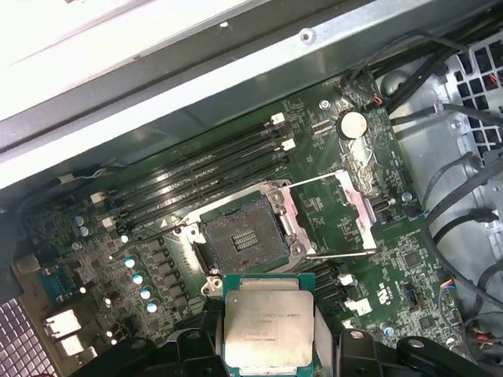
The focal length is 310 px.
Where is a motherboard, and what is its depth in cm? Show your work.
Position in the image: (257, 206)
Edge pixels: (46, 294), (419, 205)
Size in the image = √((419 − 46)² + (294 − 205)²) = 383 px
Real size ≈ 31.1 cm
Distance from the camera = focal length × real size ÷ size in the image = 310 × 31.1 ÷ 383 = 25.2 cm
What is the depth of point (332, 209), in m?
0.255
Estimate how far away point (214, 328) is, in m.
0.126
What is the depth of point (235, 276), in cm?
15.1
